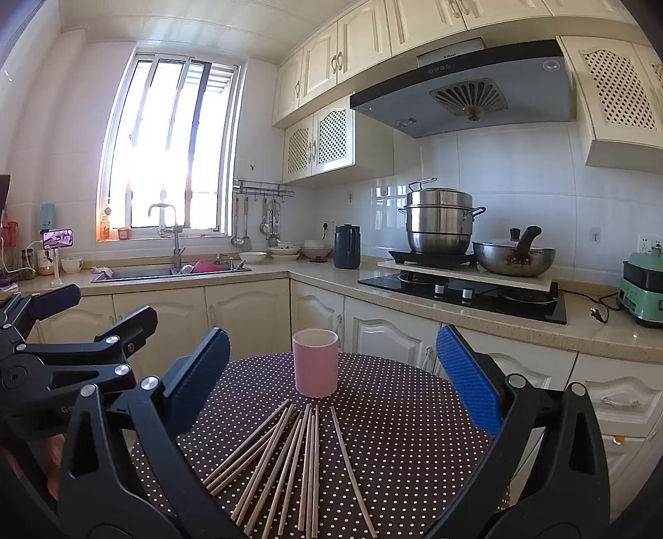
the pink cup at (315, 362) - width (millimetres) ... 76
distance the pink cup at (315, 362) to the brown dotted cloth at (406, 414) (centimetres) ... 17.8
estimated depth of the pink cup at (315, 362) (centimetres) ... 39.6
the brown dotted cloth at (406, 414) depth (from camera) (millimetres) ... 351
